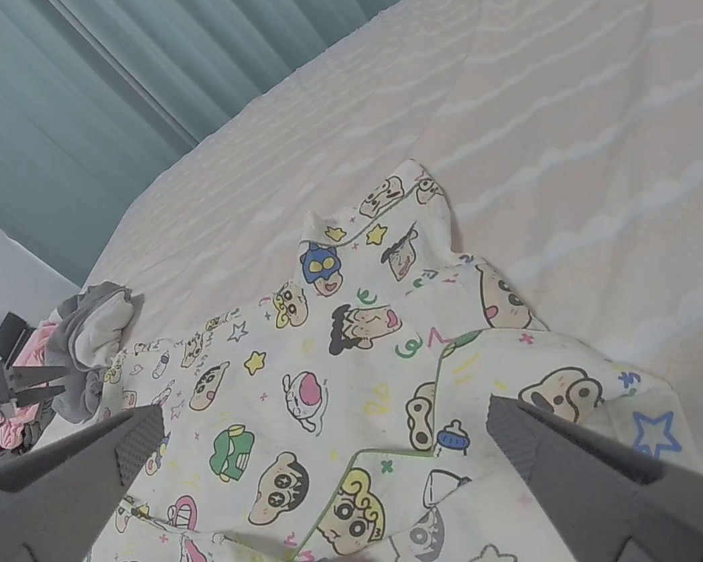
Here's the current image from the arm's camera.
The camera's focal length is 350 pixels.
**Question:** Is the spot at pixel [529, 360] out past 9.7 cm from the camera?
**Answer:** yes

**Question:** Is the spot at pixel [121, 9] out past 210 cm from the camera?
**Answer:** no

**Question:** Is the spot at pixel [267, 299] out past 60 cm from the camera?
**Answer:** no

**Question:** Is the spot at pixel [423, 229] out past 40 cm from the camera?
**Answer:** no

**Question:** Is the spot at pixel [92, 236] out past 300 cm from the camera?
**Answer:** no

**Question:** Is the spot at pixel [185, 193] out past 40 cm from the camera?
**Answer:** yes

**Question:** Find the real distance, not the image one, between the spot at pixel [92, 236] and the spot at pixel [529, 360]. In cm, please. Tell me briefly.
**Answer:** Roughly 244.5 cm in a straight line.

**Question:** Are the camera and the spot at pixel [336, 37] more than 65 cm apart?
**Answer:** yes

